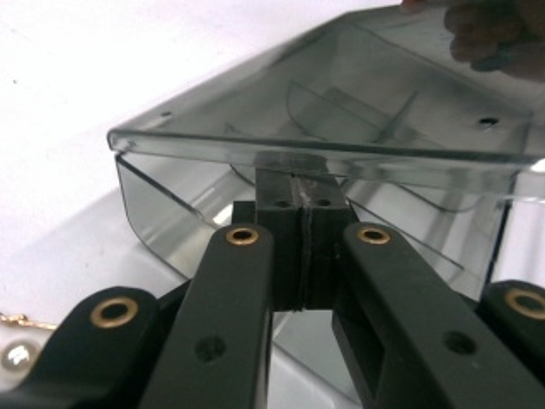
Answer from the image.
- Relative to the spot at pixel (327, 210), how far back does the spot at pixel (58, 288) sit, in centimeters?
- 4.9 centimeters.
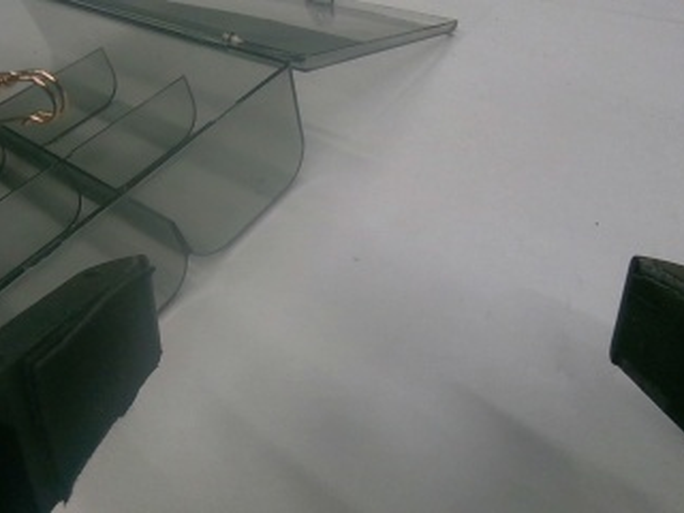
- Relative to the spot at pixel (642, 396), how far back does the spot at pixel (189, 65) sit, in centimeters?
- 6.7 centimeters.
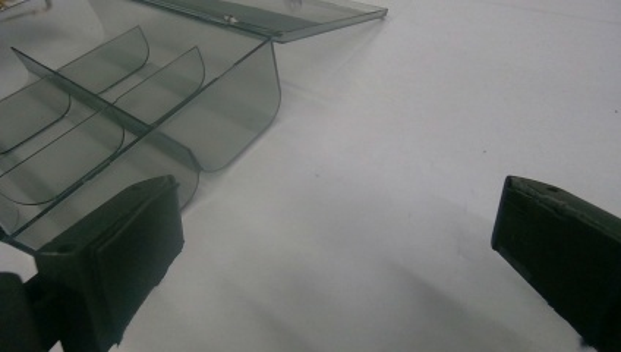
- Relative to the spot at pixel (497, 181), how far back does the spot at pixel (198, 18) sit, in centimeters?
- 2.5 centimeters.
